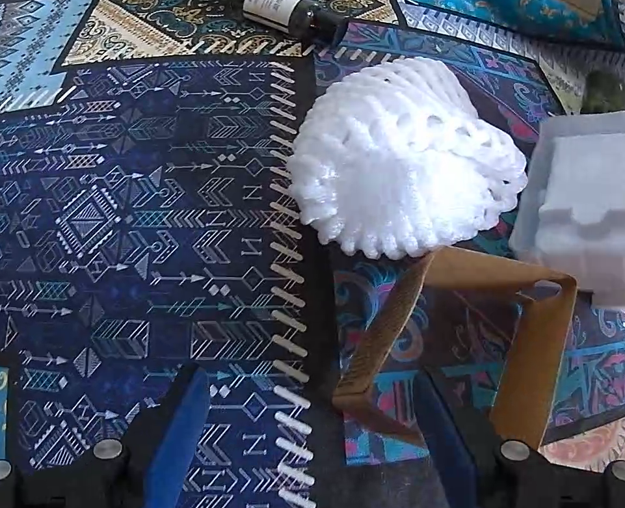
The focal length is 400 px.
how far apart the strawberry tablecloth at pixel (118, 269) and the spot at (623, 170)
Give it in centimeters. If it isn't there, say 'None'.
None
At which pixel can you see a patchwork-print blue tablecloth, and how far away, in centimeters? If it isn't there, say 'None'.
(49, 214), 15.1 cm
Distance of the spot at (11, 58) from the lens? Give it in centimeters.
18.9
What's farther from the viewpoint: the spot at (102, 395) or the spot at (171, 287)?
spot at (171, 287)
